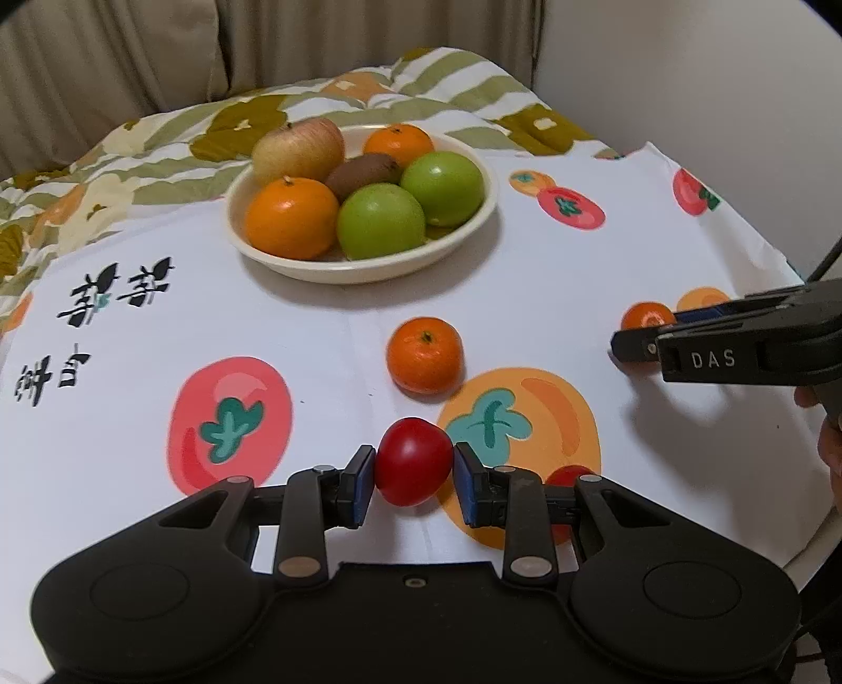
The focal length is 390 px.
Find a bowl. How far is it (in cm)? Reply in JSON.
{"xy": [334, 269], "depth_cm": 20.3}
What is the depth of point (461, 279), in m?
0.247
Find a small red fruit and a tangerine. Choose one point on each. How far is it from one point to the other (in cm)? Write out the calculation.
Small red fruit: pixel (413, 461), depth ≈ 13.8 cm
Tangerine: pixel (425, 362), depth ≈ 18.3 cm
Difference across the image ≈ 3.6 cm
Depth difference = 18.3 − 13.8 = 4.5 cm
Straight-line distance = √(difference across the image² + depth difference²) = √(3.6² + 4.5²) = 5.8 cm
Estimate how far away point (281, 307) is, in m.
0.235
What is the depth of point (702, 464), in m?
0.176
